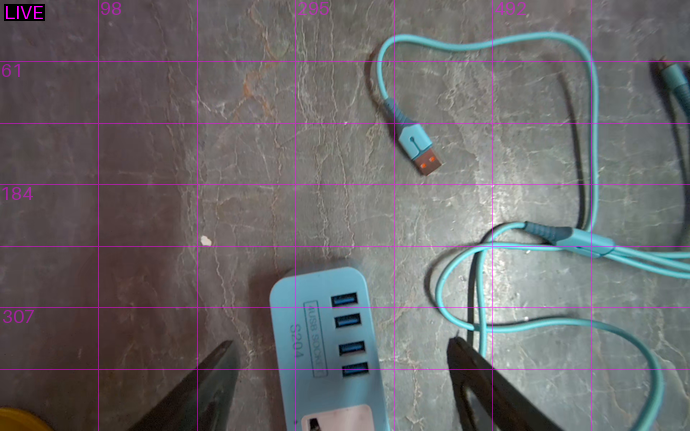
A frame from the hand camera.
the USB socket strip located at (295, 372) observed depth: 117 millimeters
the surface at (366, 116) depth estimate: 156 millimeters
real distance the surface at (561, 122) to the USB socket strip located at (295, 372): 210 millimeters
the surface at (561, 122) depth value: 155 millimeters
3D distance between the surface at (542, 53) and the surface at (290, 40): 165 millimeters
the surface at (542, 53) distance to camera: 158 millimeters
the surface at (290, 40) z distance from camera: 159 millimeters
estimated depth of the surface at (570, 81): 157 millimeters
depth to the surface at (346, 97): 157 millimeters
